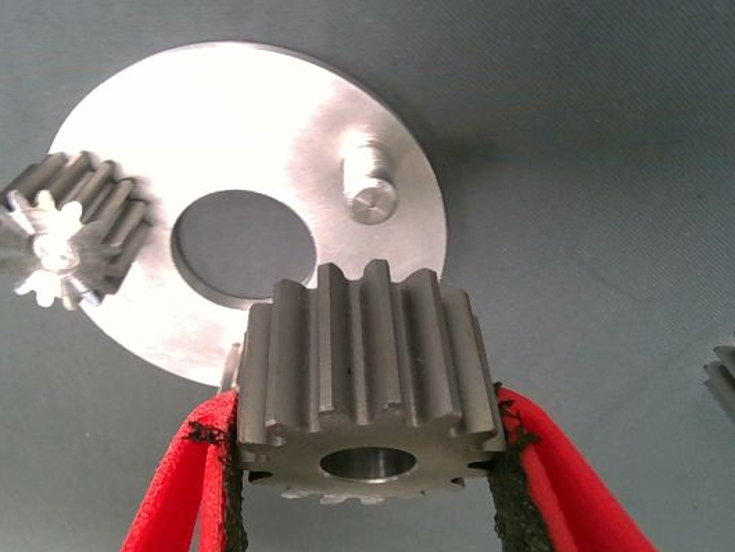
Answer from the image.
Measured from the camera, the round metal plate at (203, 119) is 15.6 centimetres away.
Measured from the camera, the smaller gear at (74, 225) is 14.5 centimetres away.
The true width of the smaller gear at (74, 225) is 4.3 centimetres.
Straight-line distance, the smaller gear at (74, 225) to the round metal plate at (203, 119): 4.7 centimetres.
